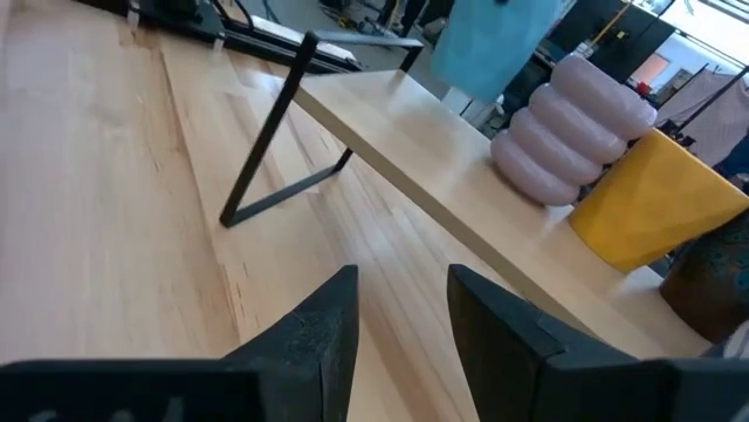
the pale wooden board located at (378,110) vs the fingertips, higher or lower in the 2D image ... higher
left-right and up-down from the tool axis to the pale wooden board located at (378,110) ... 1 centimetre left and 3 centimetres up
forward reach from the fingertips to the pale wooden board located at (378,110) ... 21 centimetres
